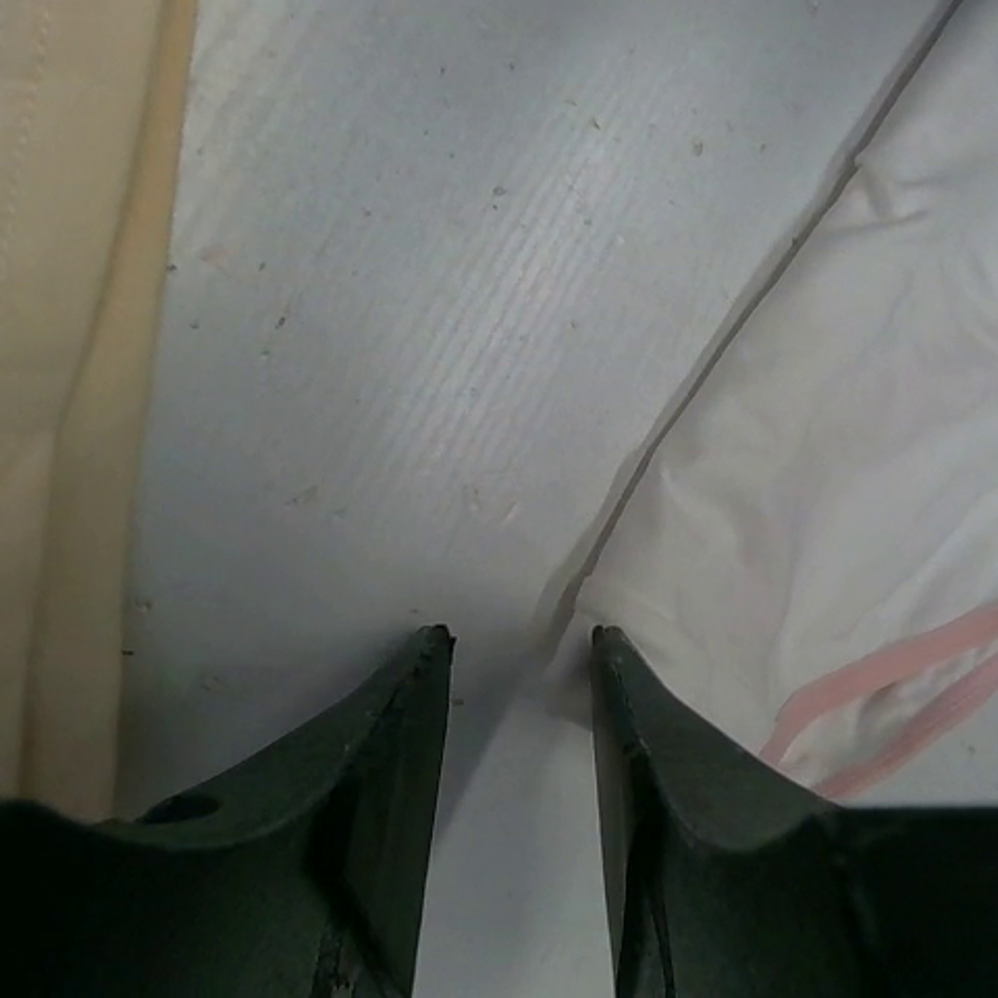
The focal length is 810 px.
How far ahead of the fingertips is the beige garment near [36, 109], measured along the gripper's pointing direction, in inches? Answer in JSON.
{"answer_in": 1.1}
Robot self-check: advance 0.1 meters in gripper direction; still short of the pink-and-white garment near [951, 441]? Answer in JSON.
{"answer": false}
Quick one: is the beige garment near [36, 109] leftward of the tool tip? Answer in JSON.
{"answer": true}
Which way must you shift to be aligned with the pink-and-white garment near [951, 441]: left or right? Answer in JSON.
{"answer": "right"}
